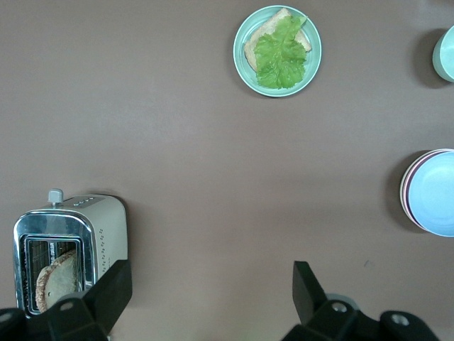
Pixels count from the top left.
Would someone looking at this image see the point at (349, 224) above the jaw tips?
Yes.

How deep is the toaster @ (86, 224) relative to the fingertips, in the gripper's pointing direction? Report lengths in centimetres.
Close to 34.9 cm.

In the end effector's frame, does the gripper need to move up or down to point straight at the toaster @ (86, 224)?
It's down in the gripper's frame.

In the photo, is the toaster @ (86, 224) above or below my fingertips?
In the photo, the toaster @ (86, 224) is above the fingertips.

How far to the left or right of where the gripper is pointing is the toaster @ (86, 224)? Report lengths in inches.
10.3 in left, roughly.

